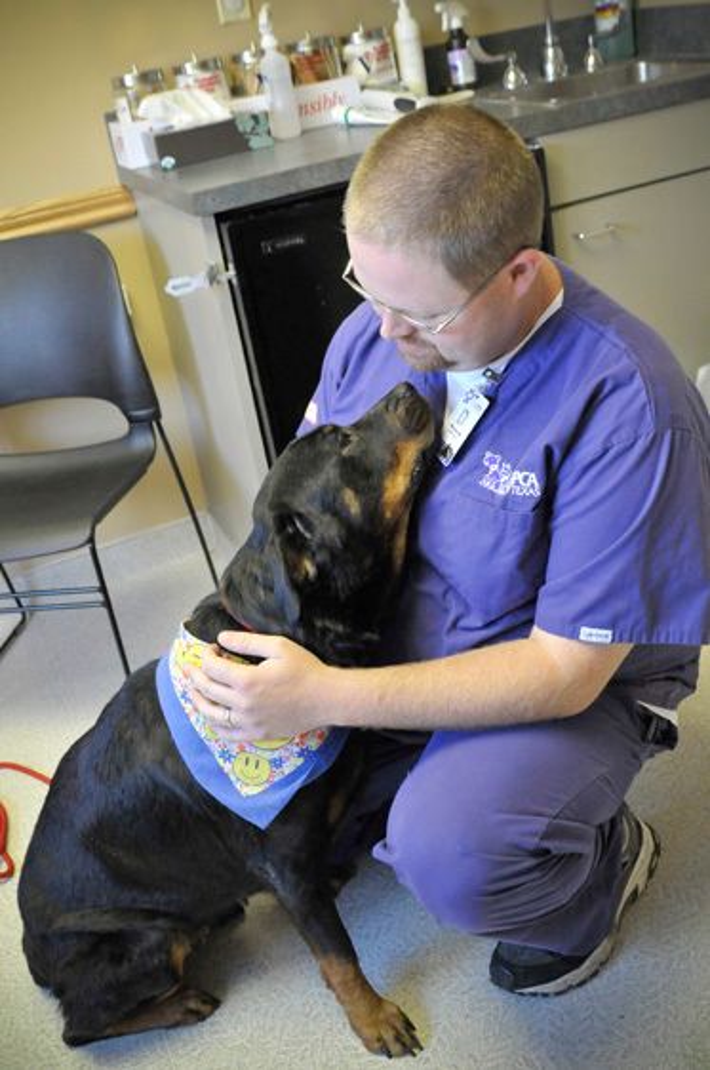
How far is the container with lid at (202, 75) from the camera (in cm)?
242.1
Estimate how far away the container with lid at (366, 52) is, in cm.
250.6
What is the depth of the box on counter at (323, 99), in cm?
244.1
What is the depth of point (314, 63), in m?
2.461
